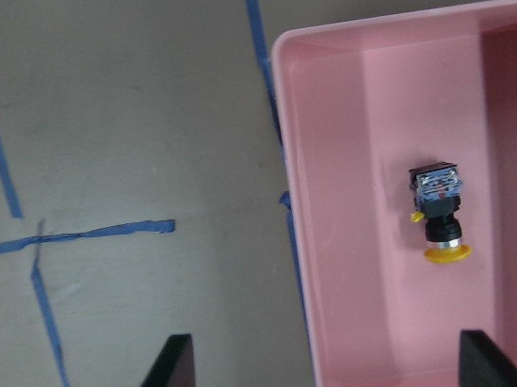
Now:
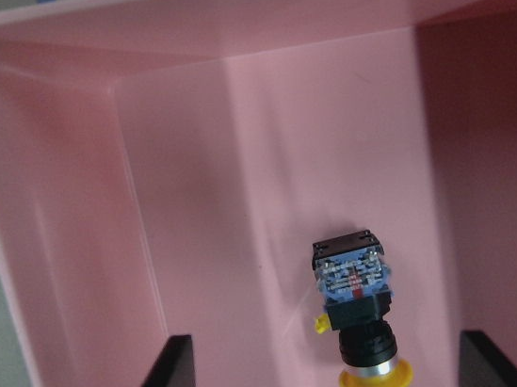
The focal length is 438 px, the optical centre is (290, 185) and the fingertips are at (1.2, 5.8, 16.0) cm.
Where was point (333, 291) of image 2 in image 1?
[426, 194]
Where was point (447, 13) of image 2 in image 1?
[502, 27]
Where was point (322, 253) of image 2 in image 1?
[420, 172]
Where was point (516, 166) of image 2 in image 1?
out of view
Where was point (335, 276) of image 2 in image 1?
[429, 185]
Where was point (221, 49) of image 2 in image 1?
[360, 46]
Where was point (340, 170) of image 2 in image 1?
[429, 124]
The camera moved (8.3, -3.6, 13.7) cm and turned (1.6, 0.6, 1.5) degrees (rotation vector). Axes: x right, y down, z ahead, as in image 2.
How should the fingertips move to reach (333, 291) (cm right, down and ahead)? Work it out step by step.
Match in image 1: (426, 194)
Lens distortion: small
Corrected for the turn = (426, 194) rotated by (-1.6, -0.6, -1.5) degrees = (421, 203)
Parallax in x = 421 - 333 = 88 px
Pixels from centre = 421 - 290 = 131 px
Depth = (focal length × move right - pixels from centre × move ahead) / parallax = (438 × 8.3 - 131 × 13.7) / 88 = (3635.4 - 1794.7) / 88 = 1840.7 / 88 = 20.9 cm
Right of the camera = (x - centre x) × depth / focal length = (333 - 290) × 20.9 / 438 = 2.1 cm
Down from the camera = (y - centre y) × depth / focal length = (291 - 185) × 20.9 / 438 = 5.1 cm
Offset = (right, down, depth) - fingertips = (2.1, 5.1, 20.9) - (1.2, 5.8, 16.0) = (0.9, -0.7, 4.9) cm
Would closing now pinch that exact spot? no
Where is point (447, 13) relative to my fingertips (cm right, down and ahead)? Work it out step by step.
Match in image 1: (502, 27)
Lens distortion: small
Corrected for the turn = (502, 27) rotated by (-1.6, -0.6, -1.5) degrees = (490, 36)
Parallax in x = 490 - 447 = 43 px
Pixels from centre = 490 - 290 = 200 px
Depth = (focal length × move right - pixels from centre × move ahead) / parallax = (438 × 8.3 - 200 × 13.7) / 43 = (3635.4 - 2740) / 43 = 895.4 / 43 = 20.8 cm
Right of the camera = (x - centre x) × depth / focal length = (447 - 290) × 20.8 / 438 = 7.5 cm
Down from the camera = (y - centre y) × depth / focal length = (13 - 185) × 20.8 / 438 = -8.2 cm
Offset = (right, down, depth) - fingertips = (7.5, -8.2, 20.8) - (1.2, 5.8, 16.0) = (6.3, -14.0, 4.8) cm
Would closing now pinch that exact spot? no
